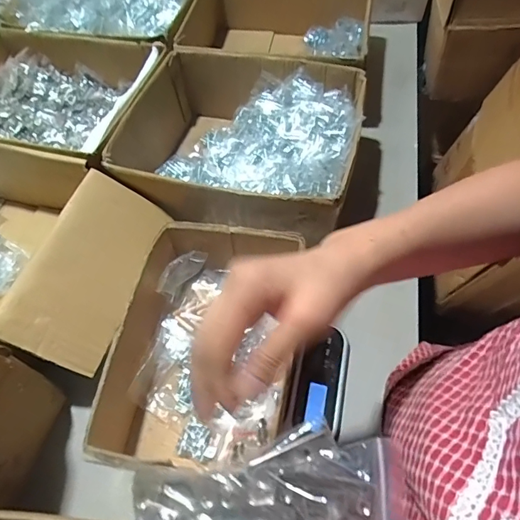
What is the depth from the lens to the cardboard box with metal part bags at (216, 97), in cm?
65.0
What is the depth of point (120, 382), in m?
0.412
